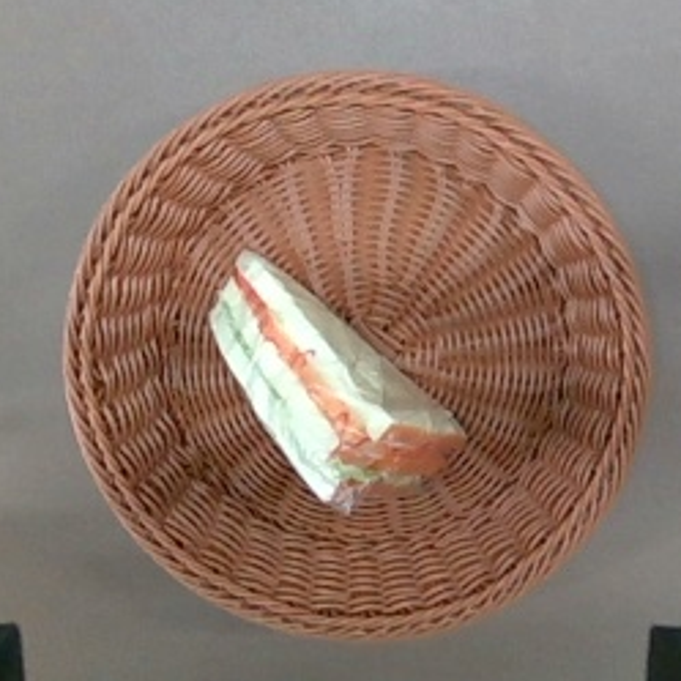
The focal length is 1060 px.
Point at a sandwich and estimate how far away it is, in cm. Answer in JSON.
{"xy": [329, 378], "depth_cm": 48.1}
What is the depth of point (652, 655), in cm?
14.2
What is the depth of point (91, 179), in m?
0.566
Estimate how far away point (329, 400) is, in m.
0.474
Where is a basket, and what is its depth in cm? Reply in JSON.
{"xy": [362, 575], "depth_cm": 57.3}
